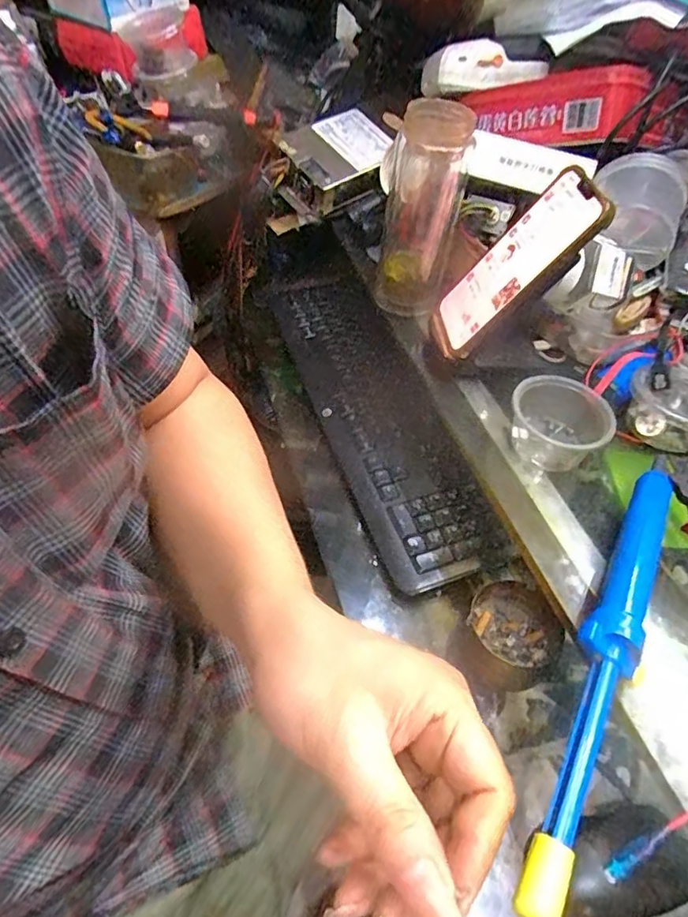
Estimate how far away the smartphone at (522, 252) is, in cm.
45.3
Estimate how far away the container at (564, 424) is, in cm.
44.2
